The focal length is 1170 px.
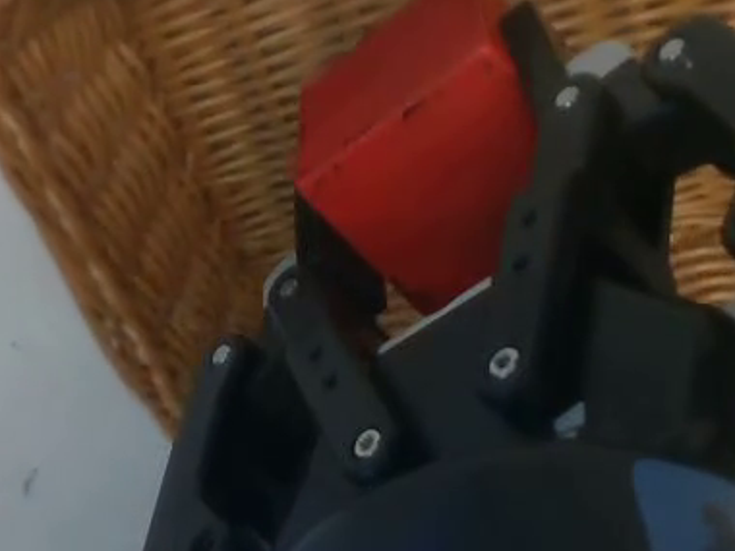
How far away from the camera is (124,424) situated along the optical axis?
17.32 inches

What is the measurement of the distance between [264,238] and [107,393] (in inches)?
4.04

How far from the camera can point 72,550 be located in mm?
482

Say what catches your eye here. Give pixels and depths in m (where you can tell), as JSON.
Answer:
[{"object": "basket", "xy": [120, 176], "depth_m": 0.329}, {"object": "cube", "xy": [422, 157]}]

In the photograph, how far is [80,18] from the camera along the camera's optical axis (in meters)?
0.31

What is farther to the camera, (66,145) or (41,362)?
(41,362)

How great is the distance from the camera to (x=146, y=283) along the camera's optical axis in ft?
1.11

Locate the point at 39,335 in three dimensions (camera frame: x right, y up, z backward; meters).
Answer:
(-0.117, -0.021, -0.415)

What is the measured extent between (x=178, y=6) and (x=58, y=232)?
71 mm

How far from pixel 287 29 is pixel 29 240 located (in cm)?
12.3

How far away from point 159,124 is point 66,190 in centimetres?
4.5

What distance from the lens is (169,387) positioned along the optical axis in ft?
1.15

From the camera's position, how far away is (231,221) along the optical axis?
0.37 metres

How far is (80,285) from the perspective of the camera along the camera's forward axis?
32.2 centimetres

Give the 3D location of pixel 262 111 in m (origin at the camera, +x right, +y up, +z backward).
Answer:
(-0.031, 0.049, -0.346)

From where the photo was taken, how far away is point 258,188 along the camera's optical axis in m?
0.36

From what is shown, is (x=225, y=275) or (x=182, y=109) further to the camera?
(x=225, y=275)

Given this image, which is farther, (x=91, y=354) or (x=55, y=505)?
(x=55, y=505)
